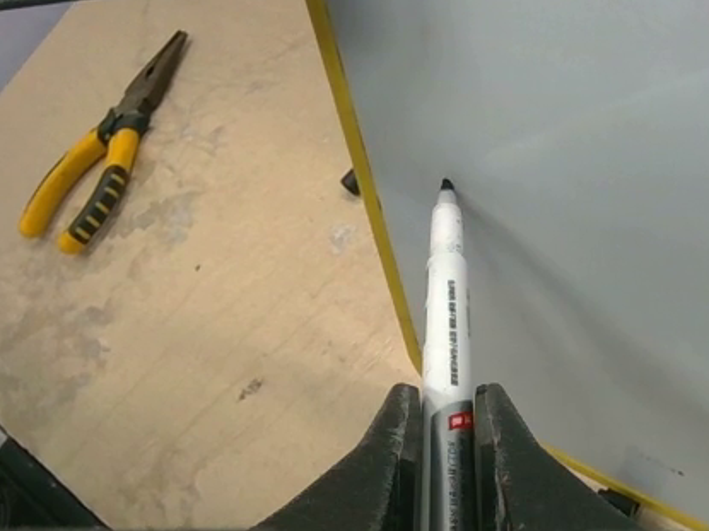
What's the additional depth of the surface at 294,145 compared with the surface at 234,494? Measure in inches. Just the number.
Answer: 3.4
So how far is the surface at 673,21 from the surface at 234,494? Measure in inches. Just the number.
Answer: 11.1
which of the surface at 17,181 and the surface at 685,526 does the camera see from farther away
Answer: surface at 17,181
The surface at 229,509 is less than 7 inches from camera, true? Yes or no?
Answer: No.
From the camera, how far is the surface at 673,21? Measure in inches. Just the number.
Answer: 5.1
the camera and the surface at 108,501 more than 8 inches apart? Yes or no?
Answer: Yes.
